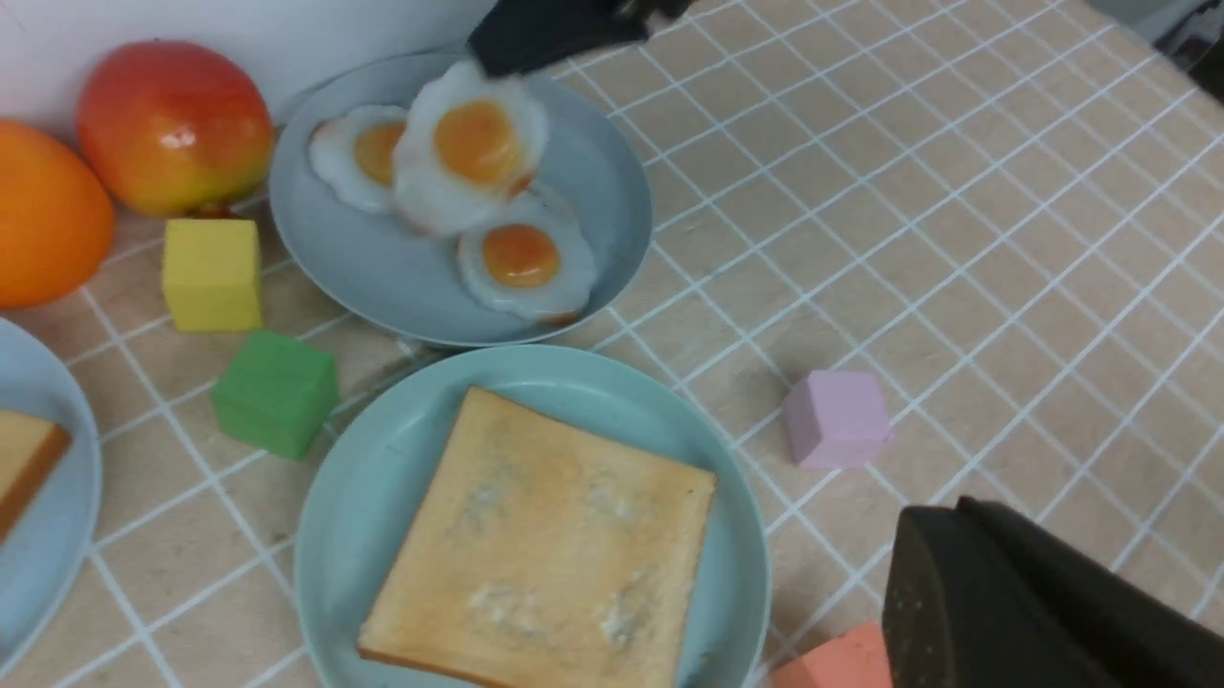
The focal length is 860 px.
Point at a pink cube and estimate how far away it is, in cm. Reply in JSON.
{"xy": [835, 412], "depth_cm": 39.1}
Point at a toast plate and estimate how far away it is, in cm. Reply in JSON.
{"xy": [562, 380], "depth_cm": 39.8}
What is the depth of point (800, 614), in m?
0.372
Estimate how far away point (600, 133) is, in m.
0.479
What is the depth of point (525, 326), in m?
0.414
